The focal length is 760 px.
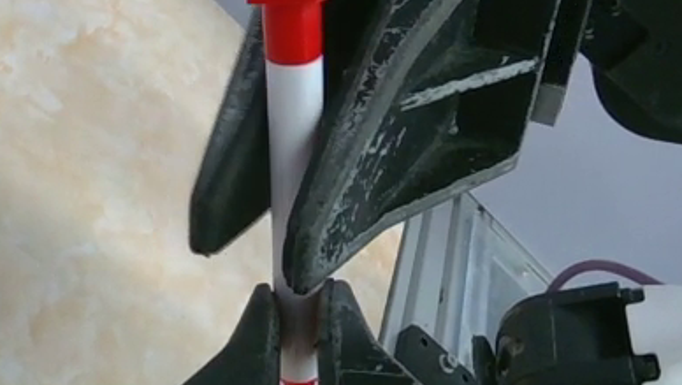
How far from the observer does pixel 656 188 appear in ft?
2.17

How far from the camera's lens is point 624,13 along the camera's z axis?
231 mm

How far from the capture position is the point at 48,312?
12.77 inches

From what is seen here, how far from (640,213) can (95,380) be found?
516mm

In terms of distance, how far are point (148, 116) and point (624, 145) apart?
0.41 metres

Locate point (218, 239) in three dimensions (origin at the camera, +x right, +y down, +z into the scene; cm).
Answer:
(-2.1, 0.8, 12.7)

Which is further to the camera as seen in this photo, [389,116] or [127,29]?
[127,29]

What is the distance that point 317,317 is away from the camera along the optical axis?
0.12 meters

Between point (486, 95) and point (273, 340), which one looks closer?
point (273, 340)

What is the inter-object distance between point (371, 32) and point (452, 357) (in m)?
0.41

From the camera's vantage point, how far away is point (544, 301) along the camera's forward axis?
38.5cm

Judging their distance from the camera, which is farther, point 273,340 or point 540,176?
point 540,176

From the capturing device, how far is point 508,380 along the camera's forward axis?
1.187 ft

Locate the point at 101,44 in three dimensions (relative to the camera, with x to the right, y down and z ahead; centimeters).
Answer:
(-14.2, -8.7, 44.4)

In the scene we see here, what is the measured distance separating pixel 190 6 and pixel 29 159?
217 mm

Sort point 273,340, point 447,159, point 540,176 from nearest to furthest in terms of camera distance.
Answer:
point 273,340, point 447,159, point 540,176

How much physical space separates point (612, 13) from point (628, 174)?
0.46 m

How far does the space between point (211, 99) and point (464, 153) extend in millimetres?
349

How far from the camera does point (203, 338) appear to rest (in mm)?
381

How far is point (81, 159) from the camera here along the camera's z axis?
38.6cm

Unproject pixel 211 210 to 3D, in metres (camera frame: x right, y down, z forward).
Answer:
(-0.021, 0.003, 0.124)

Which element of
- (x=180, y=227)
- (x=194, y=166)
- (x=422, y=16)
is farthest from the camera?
(x=194, y=166)

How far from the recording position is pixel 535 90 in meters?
0.17
